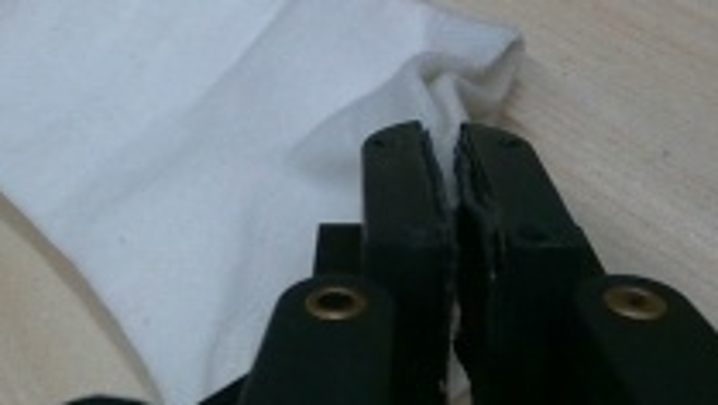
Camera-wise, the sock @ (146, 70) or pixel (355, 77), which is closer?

pixel (355, 77)

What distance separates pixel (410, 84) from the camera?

121 mm

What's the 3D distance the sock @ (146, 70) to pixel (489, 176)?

106 mm

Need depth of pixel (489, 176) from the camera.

89 mm

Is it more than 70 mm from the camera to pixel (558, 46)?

yes

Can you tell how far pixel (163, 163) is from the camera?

153 mm

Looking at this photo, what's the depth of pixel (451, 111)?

123 mm

